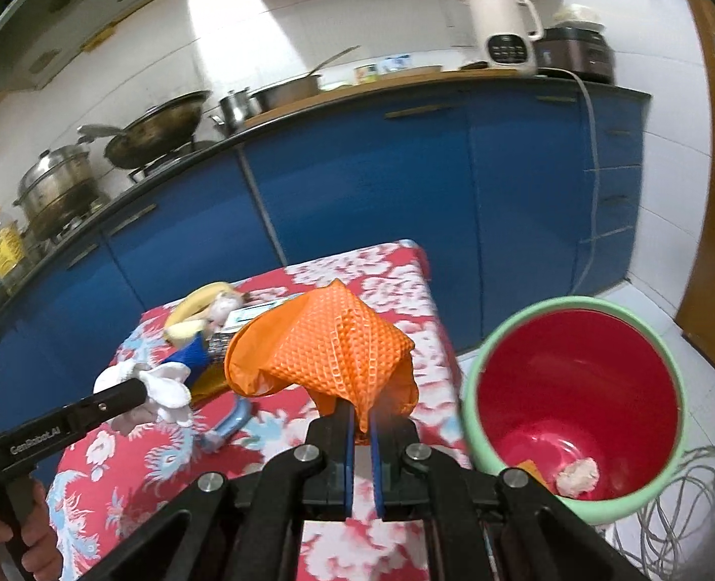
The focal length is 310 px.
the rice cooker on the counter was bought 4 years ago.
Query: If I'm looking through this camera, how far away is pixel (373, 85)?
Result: 49.8 centimeters
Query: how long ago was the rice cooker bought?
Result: 4 years ago
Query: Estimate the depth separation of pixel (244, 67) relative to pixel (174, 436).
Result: 54.5 centimeters
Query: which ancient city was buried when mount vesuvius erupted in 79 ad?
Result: pompeii
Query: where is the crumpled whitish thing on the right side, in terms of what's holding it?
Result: it's in the round bin with the green rim.
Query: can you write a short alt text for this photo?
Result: a gripper holds up an orange cloth in a kitchen with blue cabinets.
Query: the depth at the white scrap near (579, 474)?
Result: 29.4 centimeters
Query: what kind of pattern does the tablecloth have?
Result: a floral print
